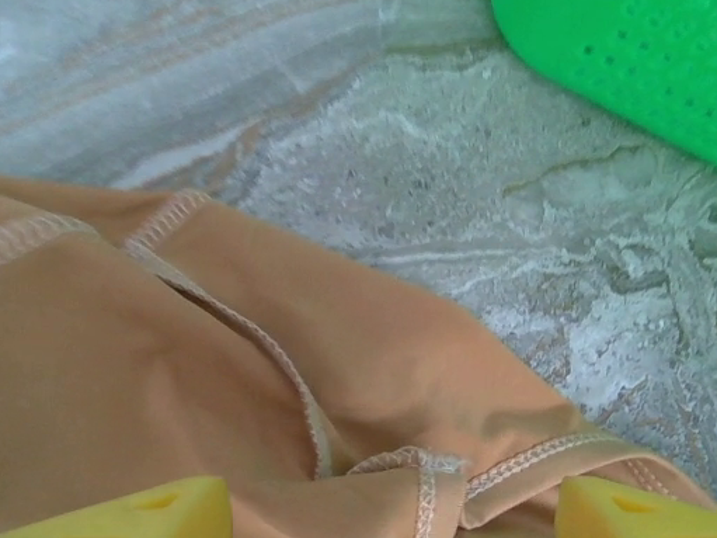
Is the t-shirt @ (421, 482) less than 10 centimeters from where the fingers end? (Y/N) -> Y
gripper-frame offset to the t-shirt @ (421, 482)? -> right: 0.7 centimeters, then down: 2.6 centimeters, then forward: 3.3 centimeters
